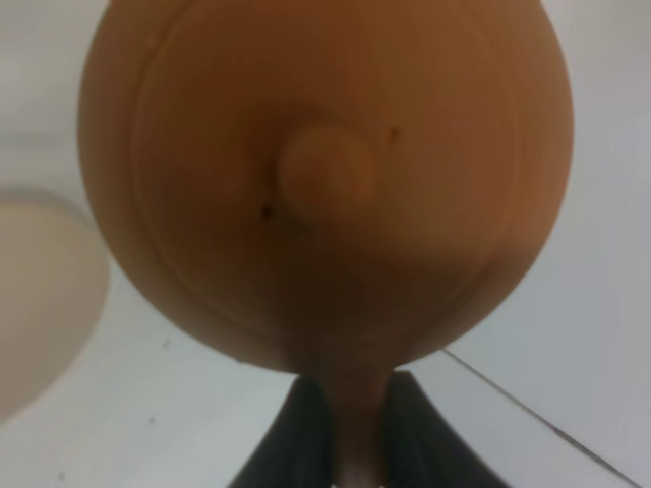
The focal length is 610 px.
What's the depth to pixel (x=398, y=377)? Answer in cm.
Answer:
About 11.2 cm.
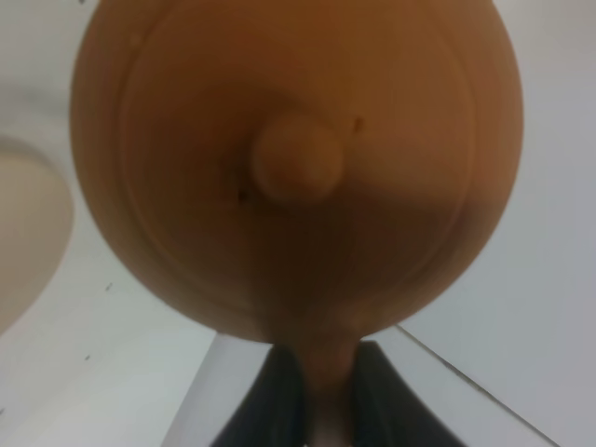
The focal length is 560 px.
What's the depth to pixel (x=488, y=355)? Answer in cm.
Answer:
About 47.1 cm.
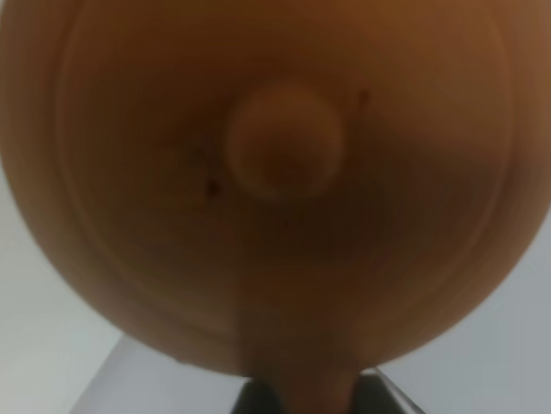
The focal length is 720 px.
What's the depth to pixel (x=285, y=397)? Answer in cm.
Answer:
About 10.3 cm.
